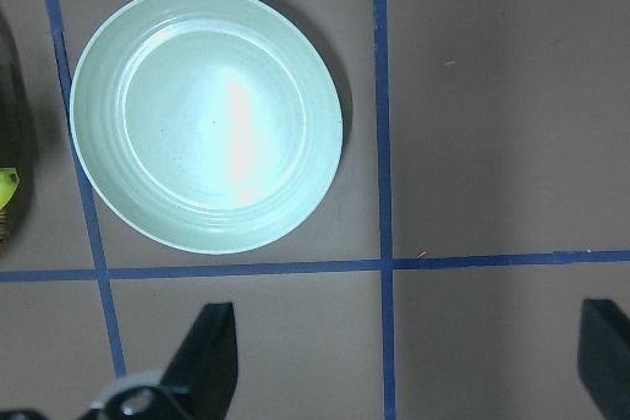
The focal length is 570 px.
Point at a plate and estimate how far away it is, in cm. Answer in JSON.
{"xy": [207, 116], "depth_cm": 43.4}
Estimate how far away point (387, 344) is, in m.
0.50
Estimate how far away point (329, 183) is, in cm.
43.2
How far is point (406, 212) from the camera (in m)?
0.46
